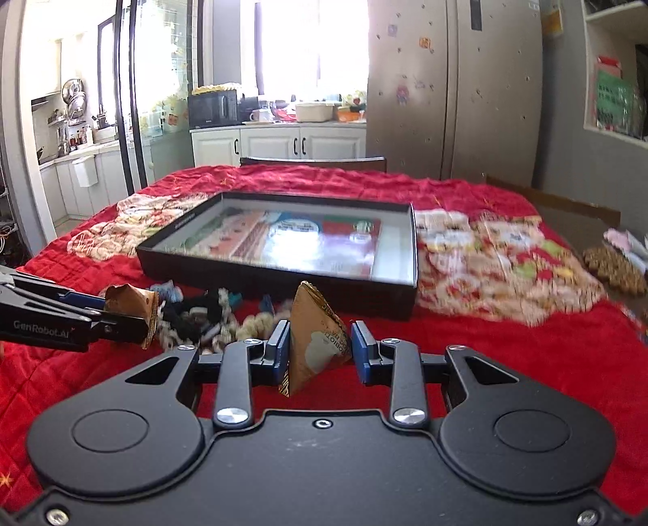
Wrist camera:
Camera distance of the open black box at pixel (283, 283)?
11.0 in
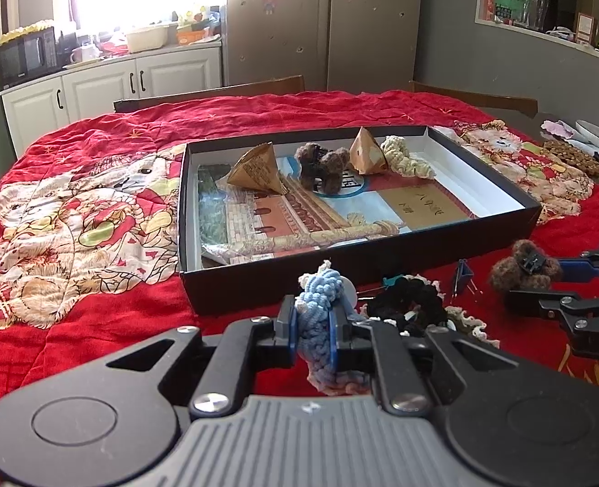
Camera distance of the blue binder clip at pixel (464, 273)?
9.2 in
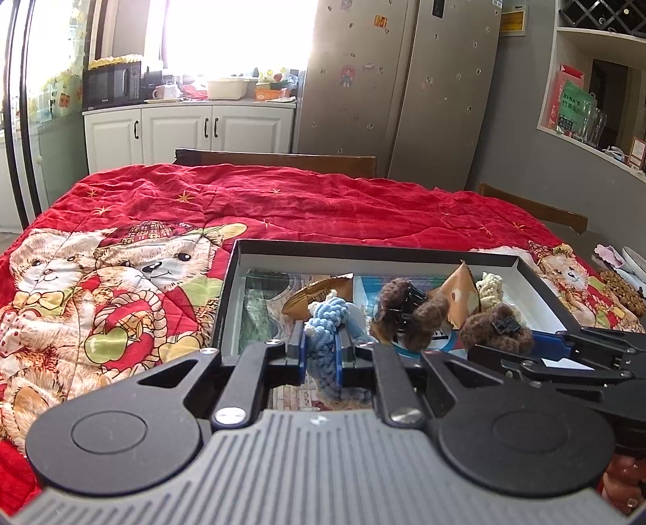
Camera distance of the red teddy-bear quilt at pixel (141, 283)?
9.5 in
